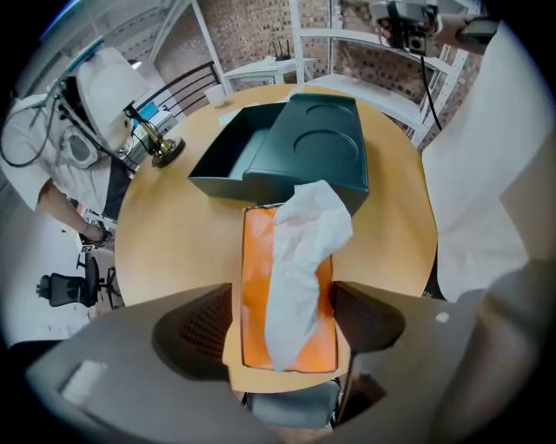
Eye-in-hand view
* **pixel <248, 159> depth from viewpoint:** 10 inches
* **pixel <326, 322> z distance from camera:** 4 inches
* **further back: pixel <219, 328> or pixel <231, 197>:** Pixel <231, 197>
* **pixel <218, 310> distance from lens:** 3 inches
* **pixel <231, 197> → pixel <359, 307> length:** 9 inches
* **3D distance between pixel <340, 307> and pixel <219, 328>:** 4 inches
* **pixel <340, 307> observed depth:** 3 inches
